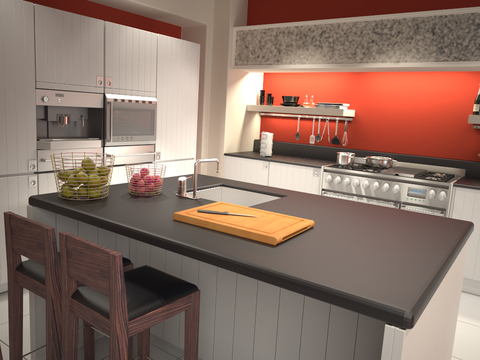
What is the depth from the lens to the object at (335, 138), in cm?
526.4
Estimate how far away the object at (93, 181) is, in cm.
232.3
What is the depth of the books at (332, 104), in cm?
508.1
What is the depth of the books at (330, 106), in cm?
507.9
